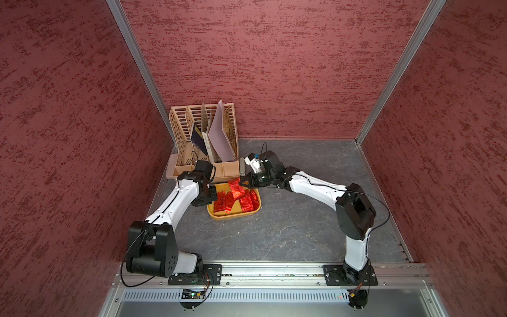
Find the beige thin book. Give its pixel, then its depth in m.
(210, 156), 0.954 m
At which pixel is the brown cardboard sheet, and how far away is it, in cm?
(203, 112), 101.9 cm
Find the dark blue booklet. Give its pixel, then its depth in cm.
(197, 135), 97.3 cm
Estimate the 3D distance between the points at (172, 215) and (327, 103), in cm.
95.3
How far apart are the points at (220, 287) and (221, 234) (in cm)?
19.9
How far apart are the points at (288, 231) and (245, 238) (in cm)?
19.5
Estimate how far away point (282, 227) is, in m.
0.881
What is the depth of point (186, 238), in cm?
84.9
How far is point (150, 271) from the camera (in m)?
0.425
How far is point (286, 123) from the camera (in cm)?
118.0
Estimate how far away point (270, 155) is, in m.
0.688
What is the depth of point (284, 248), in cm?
82.4
